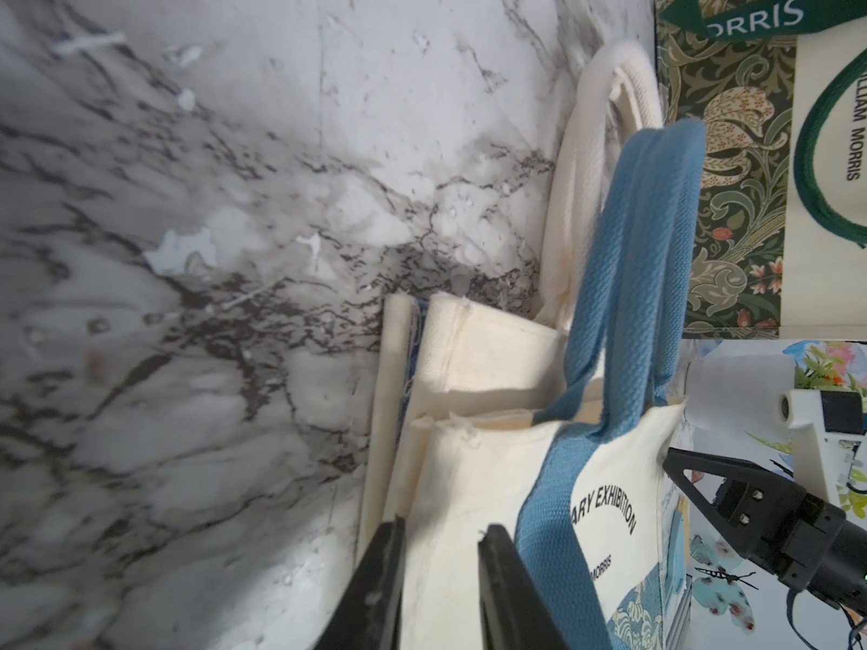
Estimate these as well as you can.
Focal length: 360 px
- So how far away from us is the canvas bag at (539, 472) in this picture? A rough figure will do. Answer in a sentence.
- The picture puts the canvas bag at (539, 472) at a depth of 14 centimeters.
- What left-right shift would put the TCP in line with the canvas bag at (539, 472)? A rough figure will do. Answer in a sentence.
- The TCP must translate sideways to align with the canvas bag at (539, 472), by 4 centimeters to the right.
